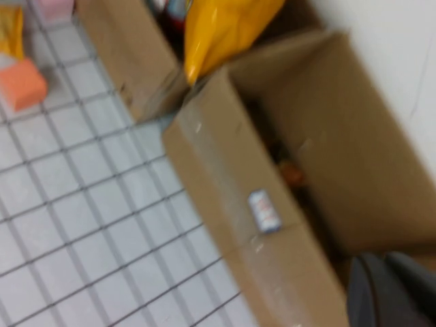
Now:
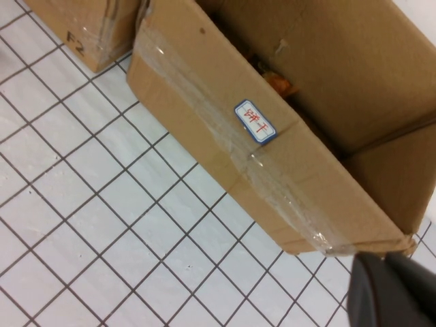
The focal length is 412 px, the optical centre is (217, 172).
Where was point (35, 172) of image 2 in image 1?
[57, 197]
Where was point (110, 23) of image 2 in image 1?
[162, 92]
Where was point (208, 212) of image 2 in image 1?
[198, 272]
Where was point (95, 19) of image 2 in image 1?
[151, 84]
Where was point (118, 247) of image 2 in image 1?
[108, 284]
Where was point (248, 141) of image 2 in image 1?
[252, 225]
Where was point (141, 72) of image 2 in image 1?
[176, 135]
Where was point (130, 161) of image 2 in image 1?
[141, 207]
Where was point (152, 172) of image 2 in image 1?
[159, 223]
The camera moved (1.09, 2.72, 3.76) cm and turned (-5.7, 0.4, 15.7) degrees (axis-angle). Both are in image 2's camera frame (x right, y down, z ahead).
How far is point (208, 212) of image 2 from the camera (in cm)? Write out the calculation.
In image 1: (198, 272)
Lens distortion: small
With the camera's turn undone = (198, 272) rotated by (5.7, -0.4, -15.7) degrees = (217, 232)
Parallax in y = 232 - 212 = 20 px
Pixels from centre = 232 - 172 = 60 px
Depth = (focal length * move down - pixels from centre * move ahead) / parallax = (412 * 2.72 - 60 * 3.76) / 20 = (1120.64 - 225.6) / 20 = 895.04 / 20 = 44.8 cm
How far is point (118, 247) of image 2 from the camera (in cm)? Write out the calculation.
In image 1: (108, 284)
Lens distortion: small
With the camera's turn undone = (108, 284) rotated by (5.7, -0.4, -15.7) degrees = (136, 266)
Parallax in y = 266 - 247 = 19 px
Pixels from centre = 266 - 172 = 94 px
Depth = (focal length * move down - pixels from centre * move ahead) / parallax = (412 * 2.72 - 94 * 3.76) / 19 = (1120.64 - 353.44) / 19 = 767.2 / 19 = 40.4 cm
